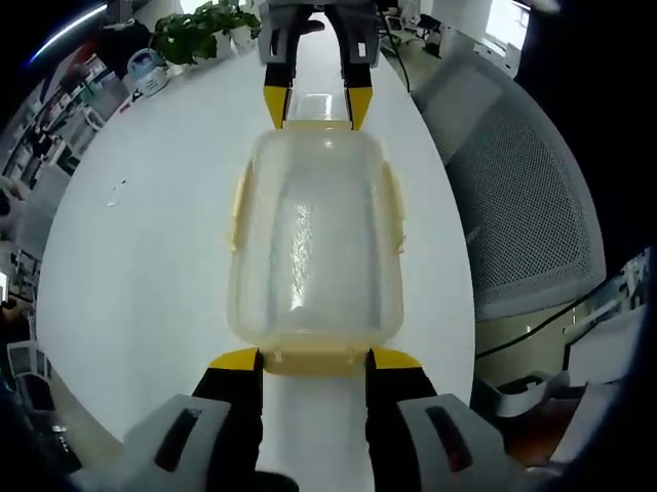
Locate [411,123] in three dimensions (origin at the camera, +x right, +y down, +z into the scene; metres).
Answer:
(0.147, -0.209, 0.301)

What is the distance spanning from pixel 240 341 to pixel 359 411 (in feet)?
0.458

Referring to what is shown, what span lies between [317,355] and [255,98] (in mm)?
451

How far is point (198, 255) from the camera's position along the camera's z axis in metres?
0.232

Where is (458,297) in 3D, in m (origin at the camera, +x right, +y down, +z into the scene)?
(0.148, 0.055, 0.202)

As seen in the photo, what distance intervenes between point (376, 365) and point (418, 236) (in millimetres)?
177

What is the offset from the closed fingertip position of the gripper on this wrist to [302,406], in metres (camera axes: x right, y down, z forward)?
(-0.018, 0.105, 0.047)

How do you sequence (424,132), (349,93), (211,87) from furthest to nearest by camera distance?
1. (211,87)
2. (424,132)
3. (349,93)

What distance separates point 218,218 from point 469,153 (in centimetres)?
37.2

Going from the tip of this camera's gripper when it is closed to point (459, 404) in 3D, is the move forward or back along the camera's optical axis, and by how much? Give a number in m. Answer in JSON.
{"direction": "back", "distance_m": 0.075}

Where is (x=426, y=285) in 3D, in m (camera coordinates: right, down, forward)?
(0.108, 0.039, 0.209)

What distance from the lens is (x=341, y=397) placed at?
0.174 m

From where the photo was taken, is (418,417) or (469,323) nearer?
(418,417)

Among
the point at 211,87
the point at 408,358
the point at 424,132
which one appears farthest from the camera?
the point at 211,87

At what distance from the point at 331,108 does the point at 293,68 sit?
20.3cm

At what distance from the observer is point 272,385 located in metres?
0.180

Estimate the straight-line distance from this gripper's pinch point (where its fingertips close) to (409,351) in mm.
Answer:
119

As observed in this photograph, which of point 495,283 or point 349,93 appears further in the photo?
point 495,283

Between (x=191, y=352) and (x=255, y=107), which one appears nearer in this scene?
(x=191, y=352)

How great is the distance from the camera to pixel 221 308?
0.209 m

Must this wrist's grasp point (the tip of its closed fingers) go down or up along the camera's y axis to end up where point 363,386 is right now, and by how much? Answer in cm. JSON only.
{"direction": "down", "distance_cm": 8.4}

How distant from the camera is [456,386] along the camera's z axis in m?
0.167

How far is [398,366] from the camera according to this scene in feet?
0.277

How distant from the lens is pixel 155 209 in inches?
10.34

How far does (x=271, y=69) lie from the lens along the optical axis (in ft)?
0.443

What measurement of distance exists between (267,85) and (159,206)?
0.250m

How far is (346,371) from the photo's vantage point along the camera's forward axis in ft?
0.365
